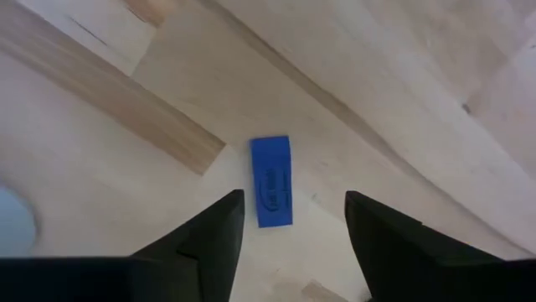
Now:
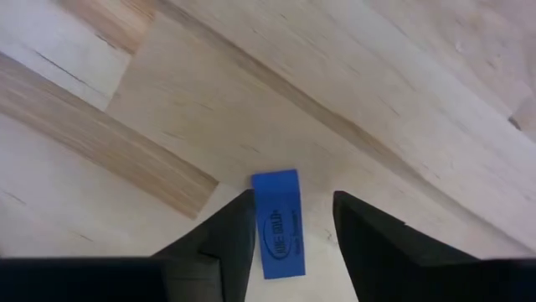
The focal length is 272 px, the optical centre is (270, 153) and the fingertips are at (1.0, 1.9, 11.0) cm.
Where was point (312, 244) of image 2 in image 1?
[299, 200]
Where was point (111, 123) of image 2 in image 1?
[134, 87]
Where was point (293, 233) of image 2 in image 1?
[283, 189]
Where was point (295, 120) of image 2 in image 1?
[290, 94]
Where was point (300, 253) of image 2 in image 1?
[289, 206]
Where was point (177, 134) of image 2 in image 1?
[191, 101]
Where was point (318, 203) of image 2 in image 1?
[305, 166]
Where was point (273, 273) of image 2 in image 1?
[266, 222]
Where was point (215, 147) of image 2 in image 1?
[224, 113]
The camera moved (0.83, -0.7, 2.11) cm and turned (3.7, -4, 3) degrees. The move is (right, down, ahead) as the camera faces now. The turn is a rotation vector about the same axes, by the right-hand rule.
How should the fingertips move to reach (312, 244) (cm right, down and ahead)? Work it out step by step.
Match in image 1: (299, 200)
Lens distortion: small
With the camera's turn undone = (299, 200) rotated by (-3.7, 4, -3) degrees = (322, 217)
Shift in y = 217 - 244 = -27 px
Pixels from centre = 217 - 153 = 64 px
Depth = (focal length * move down - pixels from centre * move ahead) / shift = (272 * (-0.7) - 64 * 2.11) / (-27) = (-190.4 - 135.04) / (-27) = -325.44 / (-27) = 12.1 cm
Right of the camera = (x - centre x) * depth / focal length = (312 - 270) * 12.1 / 272 = 1.9 cm
Down from the camera = (y - centre y) * depth / focal length = (244 - 153) * 12.1 / 272 = 4.0 cm
Offset = (right, down, depth) - fingertips = (1.9, 4.0, 12.1) - (1.0, 1.9, 11.0) = (0.9, 2.1, 1.1) cm
Between the fingers? no
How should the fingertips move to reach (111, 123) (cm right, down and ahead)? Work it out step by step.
Match in image 1: (134, 87)
Lens distortion: small
With the camera's turn undone = (134, 87) rotated by (-3.7, 4, -3) degrees = (156, 113)
Shift in x = 156 - 111 = 45 px
Pixels from centre = 156 - 270 = -114 px
Depth = (focal length * move right - pixels from centre * move ahead) / shift = (272 * 0.83 - (-114) * 2.11) / 45 = (225.76 - (-240.54)) / 45 = 466.3 / 45 = 10.4 cm
Right of the camera = (x - centre x) * depth / focal length = (111 - 270) * 10.4 / 272 = -6.1 cm
Down from the camera = (y - centre y) * depth / focal length = (123 - 153) * 10.4 / 272 = -1.1 cm
Offset = (right, down, depth) - fingertips = (-6.1, -1.1, 10.4) - (1.0, 1.9, 11.0) = (-7.1, -3.0, -0.6) cm
Between the fingers? no
